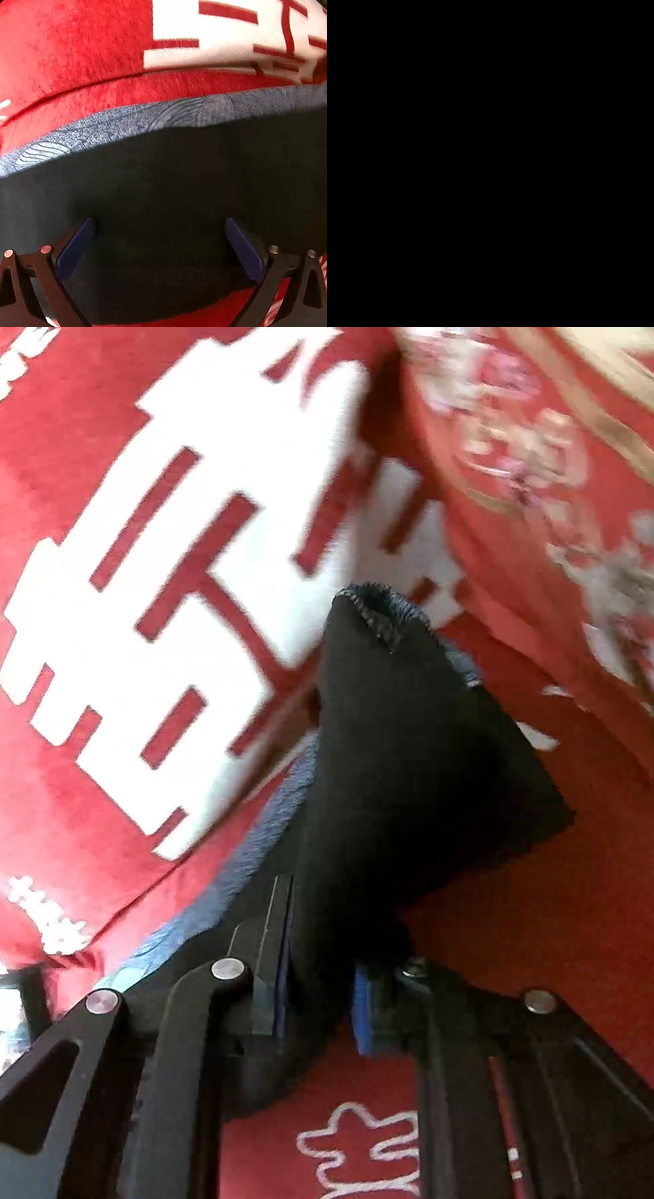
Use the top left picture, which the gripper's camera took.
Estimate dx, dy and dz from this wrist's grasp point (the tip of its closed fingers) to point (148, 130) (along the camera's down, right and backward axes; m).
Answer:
(-0.070, -0.008, -0.005)

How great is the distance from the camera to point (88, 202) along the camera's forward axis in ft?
0.39

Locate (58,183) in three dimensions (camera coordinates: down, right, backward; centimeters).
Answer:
(1.8, -10.1, -12.5)

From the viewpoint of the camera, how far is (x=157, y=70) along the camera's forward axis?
0.507 feet

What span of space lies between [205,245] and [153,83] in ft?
0.55

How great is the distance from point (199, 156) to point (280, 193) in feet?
0.29

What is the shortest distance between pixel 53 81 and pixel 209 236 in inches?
8.62

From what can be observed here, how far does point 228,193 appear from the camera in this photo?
0.12 meters

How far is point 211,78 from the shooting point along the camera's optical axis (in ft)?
0.53

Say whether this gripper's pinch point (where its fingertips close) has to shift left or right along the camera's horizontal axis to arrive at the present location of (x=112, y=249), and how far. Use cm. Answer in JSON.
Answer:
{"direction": "left", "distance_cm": 3.7}

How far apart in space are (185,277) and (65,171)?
141mm

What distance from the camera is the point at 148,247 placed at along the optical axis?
10.6 cm

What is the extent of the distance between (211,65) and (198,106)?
79 millimetres

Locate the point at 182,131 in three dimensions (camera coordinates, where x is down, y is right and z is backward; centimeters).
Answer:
(-2.8, 1.6, -13.3)

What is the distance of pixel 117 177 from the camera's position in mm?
124

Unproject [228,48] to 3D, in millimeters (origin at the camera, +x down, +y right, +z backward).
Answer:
(-131, 74, -129)

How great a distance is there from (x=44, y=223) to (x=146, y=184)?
113mm

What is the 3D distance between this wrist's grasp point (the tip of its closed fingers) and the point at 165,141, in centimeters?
6.0

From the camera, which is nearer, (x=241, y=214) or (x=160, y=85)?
(x=241, y=214)

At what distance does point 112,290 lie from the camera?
0.300 feet

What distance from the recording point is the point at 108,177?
4.90 inches

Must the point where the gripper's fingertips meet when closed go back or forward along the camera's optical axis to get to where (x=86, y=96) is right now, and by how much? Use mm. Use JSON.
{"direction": "forward", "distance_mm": 35}

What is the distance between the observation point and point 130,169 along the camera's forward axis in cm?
12.5

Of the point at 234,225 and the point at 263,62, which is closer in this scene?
the point at 234,225
